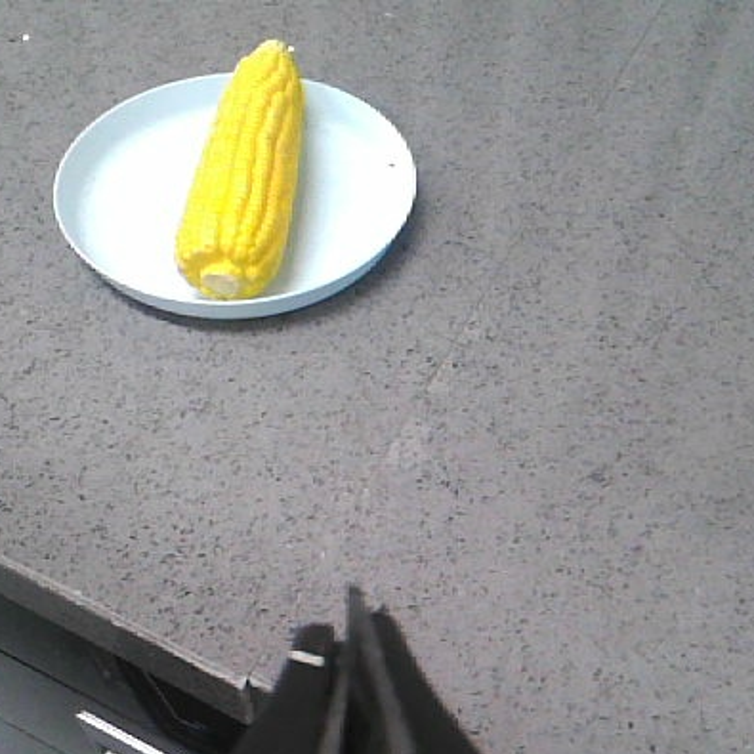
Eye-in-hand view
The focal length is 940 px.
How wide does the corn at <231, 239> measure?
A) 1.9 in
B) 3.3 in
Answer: A) 1.9 in
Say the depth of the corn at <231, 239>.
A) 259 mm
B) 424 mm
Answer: B) 424 mm
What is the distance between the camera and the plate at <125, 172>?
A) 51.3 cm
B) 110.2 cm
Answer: A) 51.3 cm
